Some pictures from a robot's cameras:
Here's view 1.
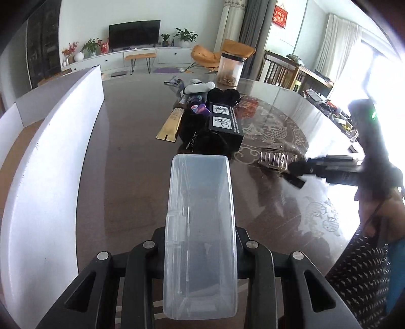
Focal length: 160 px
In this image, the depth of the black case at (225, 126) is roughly 21.9 centimetres.
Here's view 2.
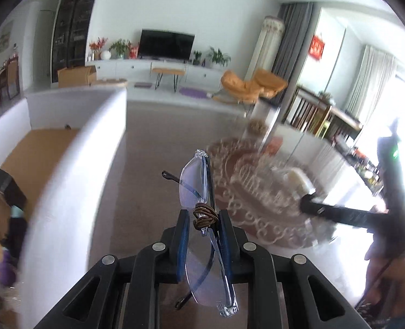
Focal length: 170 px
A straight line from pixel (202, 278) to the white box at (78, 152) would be 19.0 centimetres long.
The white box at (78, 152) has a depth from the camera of 16.4 centimetres.
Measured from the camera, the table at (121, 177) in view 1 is 19.7 centimetres away.
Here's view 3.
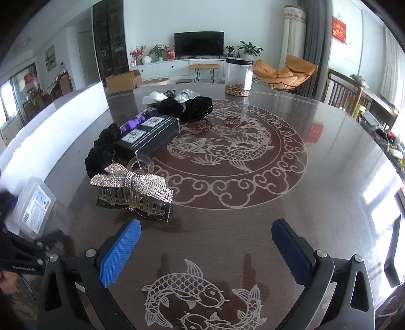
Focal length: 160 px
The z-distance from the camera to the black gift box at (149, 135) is 21.4 centimetres.
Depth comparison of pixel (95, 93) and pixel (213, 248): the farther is pixel (95, 93).
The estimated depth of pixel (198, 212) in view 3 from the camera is 16.7 centimetres.
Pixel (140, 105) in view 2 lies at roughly 52.0 centimetres from the camera.
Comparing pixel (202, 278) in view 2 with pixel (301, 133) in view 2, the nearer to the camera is pixel (202, 278) in view 2.
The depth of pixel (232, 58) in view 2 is 249.1 centimetres.
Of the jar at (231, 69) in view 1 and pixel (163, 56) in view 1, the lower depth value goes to the jar at (231, 69) in view 1.
